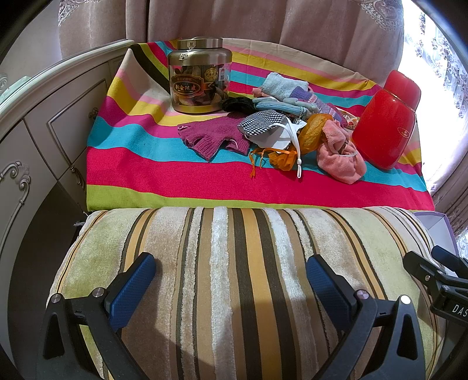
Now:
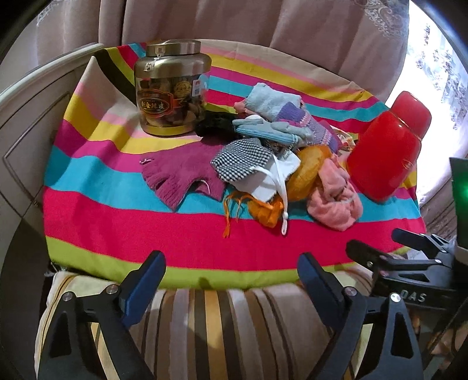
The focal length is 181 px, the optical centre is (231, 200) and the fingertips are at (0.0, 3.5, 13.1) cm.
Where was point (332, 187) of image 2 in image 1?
[334, 139]
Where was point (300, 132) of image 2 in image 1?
[307, 105]
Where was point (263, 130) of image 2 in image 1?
[277, 104]
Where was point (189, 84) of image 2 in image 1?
[216, 71]
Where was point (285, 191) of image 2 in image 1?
[297, 142]
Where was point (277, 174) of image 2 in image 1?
[290, 129]
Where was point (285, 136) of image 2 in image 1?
[295, 108]
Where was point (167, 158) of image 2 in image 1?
[201, 126]
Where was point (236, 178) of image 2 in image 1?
[259, 132]
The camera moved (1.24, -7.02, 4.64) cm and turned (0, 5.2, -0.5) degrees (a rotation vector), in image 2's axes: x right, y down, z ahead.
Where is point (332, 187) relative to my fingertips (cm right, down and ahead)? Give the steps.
Match in image 1: (334, 139)
Lens distortion: too large to triangulate
Estimated depth ≈ 17.8 cm
Right of the camera ≈ 11.2 cm
Down from the camera ≈ -1.4 cm
Offset = (right, down, depth) − fingertips = (11.2, -1.4, 17.8) − (0.0, 3.5, 13.1) = (11.2, -4.9, 4.7) cm
Would the fingertips close on that exact spot? no
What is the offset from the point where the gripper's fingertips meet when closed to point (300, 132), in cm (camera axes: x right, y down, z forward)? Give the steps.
Match in image 1: (307, 105)
Lens distortion: too large to triangulate
Estimated depth ≈ 23.3 cm
Right of the camera ≈ 10.0 cm
Down from the camera ≈ -9.7 cm
Offset = (right, down, depth) − fingertips = (10.0, -9.7, 23.3) − (0.0, 3.5, 13.1) = (10.0, -13.2, 10.2) cm
Would the fingertips close on that exact spot? no
